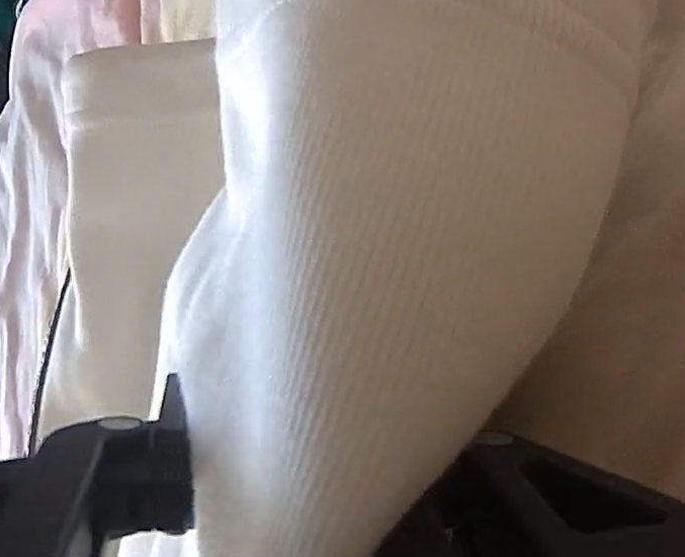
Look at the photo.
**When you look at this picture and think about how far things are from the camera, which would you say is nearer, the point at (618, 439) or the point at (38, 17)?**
point at (618, 439)

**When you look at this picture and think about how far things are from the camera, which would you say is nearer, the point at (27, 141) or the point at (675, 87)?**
point at (675, 87)

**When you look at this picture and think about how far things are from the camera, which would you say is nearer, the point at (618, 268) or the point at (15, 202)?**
point at (618, 268)

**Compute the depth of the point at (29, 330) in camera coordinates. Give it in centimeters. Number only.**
45.5

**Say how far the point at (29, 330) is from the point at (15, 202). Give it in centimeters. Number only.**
11.2

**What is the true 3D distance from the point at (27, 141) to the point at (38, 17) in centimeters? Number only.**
11.9

